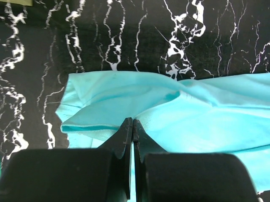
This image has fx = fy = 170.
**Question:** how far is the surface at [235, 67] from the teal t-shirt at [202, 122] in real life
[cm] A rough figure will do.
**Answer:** 12 cm

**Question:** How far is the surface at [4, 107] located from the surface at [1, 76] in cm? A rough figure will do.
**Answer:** 5 cm

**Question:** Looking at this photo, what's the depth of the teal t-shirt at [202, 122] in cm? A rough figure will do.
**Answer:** 26 cm

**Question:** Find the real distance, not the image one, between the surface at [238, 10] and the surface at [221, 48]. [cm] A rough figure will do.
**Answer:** 6 cm

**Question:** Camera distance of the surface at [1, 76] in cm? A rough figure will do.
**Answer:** 26 cm

